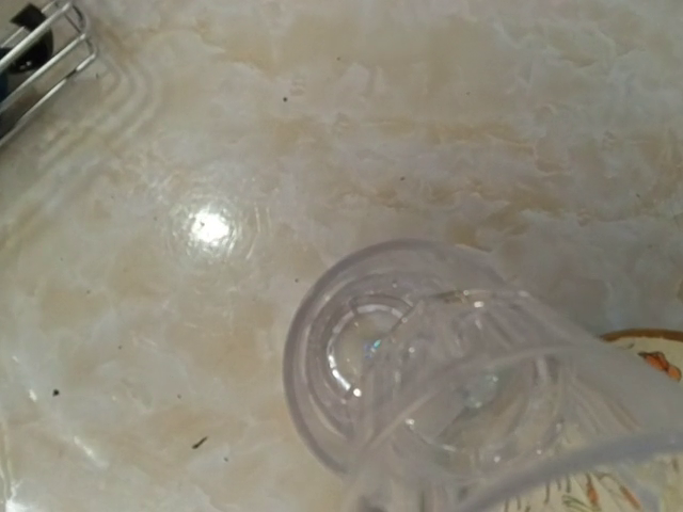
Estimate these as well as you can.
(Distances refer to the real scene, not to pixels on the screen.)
* **range the spot at pixel 63,389 to the spot at pixel 165,40:** 19 cm
* **the spot at pixel 98,17 distance from the spot at pixel 321,372:** 22 cm
* **distance from camera to the spot at pixel 165,40:** 27 cm
* **camera range to the spot at pixel 70,395:** 24 cm
* **3D distance between the spot at pixel 50,358 and the spot at pixel 70,395:** 2 cm
* **the spot at pixel 98,17 distance to camera:** 27 cm
